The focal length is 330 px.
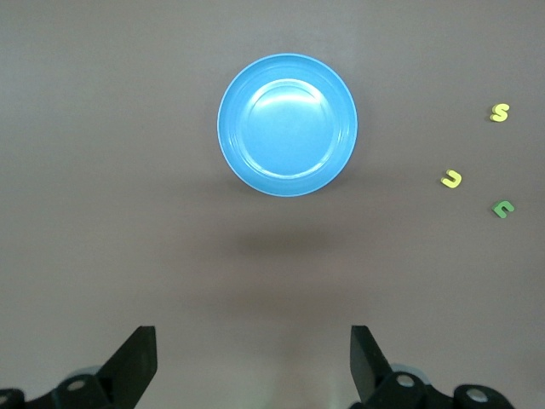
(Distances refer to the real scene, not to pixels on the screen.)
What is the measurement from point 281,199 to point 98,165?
0.294m

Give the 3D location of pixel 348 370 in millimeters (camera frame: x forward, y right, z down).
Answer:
(598, 134, 295)

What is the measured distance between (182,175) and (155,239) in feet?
0.392

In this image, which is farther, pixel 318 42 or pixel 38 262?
pixel 38 262

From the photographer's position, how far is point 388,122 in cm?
48.1

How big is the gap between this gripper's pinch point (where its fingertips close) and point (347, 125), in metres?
0.374

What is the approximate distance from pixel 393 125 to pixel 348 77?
9.6 cm

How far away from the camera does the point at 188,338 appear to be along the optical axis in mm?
598

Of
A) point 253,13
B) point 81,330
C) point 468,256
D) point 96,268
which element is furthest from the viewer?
point 81,330

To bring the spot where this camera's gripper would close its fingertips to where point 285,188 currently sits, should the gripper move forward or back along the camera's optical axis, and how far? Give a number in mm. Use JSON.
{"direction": "forward", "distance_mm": 332}

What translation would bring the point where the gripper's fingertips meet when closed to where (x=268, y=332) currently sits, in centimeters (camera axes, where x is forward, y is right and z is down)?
(42.2, -0.1, 15.9)

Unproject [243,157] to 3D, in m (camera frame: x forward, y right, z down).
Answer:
(0.493, -0.047, -0.076)

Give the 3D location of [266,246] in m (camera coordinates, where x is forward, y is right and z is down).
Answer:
(0.542, -0.013, 0.063)

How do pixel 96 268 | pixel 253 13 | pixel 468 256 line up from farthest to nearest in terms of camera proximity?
pixel 96 268, pixel 468 256, pixel 253 13

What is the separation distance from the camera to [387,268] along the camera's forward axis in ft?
1.781

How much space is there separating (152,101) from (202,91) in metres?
0.077

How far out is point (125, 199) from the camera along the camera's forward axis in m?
0.532

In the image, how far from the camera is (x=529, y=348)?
57.1cm

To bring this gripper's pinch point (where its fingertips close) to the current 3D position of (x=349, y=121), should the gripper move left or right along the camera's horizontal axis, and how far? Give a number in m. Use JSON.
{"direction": "right", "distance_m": 0.116}

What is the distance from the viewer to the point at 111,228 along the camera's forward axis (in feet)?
1.793

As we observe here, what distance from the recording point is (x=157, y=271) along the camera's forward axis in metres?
0.564

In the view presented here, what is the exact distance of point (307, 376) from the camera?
60.8 centimetres

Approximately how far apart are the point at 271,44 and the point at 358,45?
0.121m

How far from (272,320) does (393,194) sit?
29.6 cm

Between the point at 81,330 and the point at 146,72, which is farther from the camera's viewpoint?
the point at 81,330

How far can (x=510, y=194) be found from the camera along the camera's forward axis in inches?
19.74
